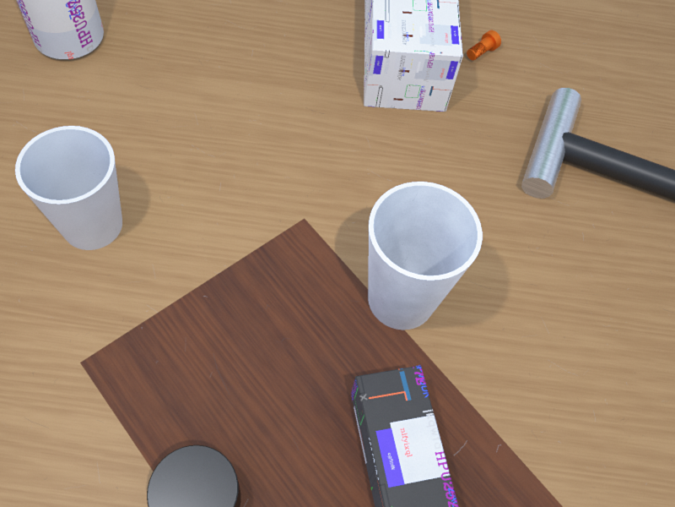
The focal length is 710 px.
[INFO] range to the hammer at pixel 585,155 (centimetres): 61.5
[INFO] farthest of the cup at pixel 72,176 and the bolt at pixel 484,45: bolt
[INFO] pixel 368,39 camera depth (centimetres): 64.4
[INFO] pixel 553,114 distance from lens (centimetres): 63.1
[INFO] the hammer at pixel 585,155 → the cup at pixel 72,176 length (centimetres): 42.8
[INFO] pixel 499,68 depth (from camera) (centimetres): 68.7
